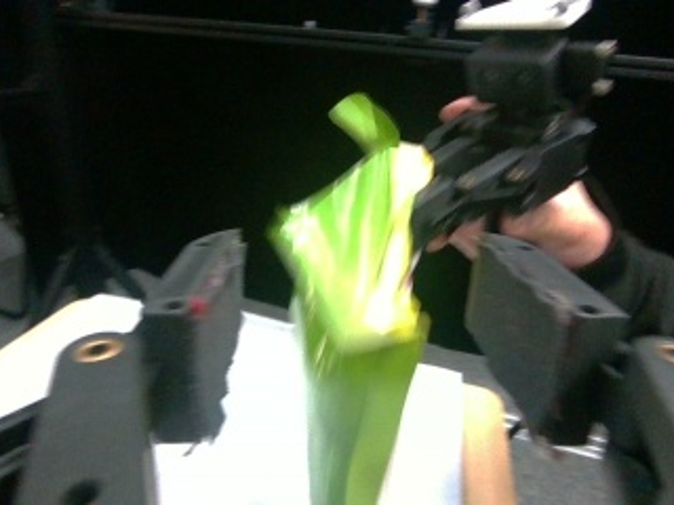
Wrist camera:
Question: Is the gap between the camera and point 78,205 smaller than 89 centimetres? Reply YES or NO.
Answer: NO.

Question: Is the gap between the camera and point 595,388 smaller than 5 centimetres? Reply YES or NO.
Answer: NO.

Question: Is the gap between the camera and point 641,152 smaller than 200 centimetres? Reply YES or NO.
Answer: YES.

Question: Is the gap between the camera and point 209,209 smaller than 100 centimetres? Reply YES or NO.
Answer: NO.

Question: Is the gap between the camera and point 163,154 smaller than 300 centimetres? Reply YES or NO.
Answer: YES.

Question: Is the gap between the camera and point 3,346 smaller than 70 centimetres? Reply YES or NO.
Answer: NO.

